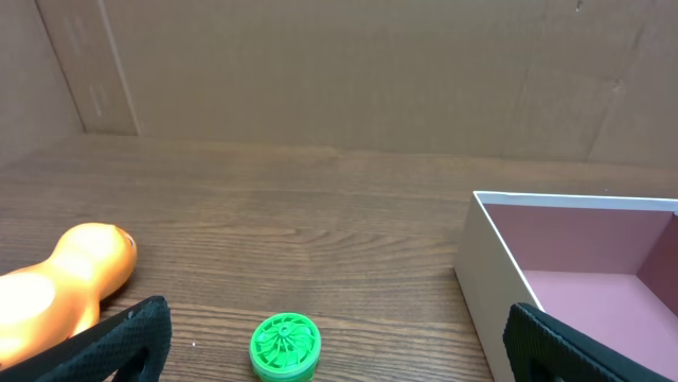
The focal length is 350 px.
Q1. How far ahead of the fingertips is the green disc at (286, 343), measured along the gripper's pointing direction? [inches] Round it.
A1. Looking down the gripper's axis, the fingertips are behind the green disc at (286, 343) by 4 in.

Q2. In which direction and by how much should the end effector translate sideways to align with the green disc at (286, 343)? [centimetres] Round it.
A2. The lateral offset of the green disc at (286, 343) from the gripper fingertips is 4 cm left.

